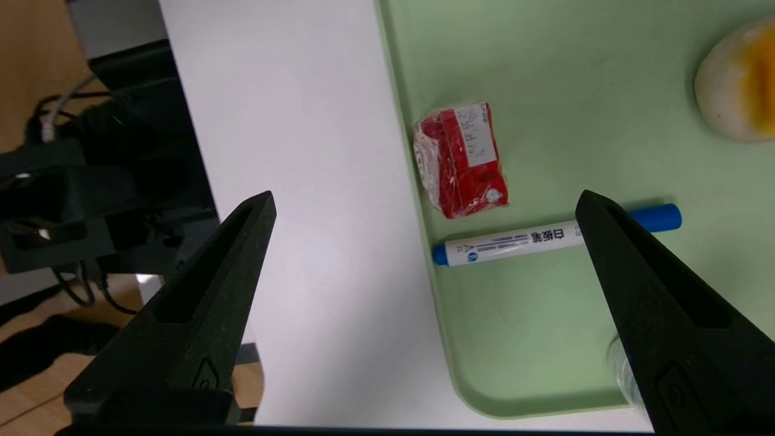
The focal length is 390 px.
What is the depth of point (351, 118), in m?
0.26
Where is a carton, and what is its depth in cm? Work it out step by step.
Position in the image: (460, 160)
Edges: (447, 108), (469, 215)
Size in pixels = √((469 - 447)² + (215 - 108)²) = 109 px
Real size ≈ 4.5 cm
Distance = focal length × real size / size in pixels = 390 × 4.5 / 109 = 16.1 cm
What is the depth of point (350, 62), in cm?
25.0
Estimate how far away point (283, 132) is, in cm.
26.3
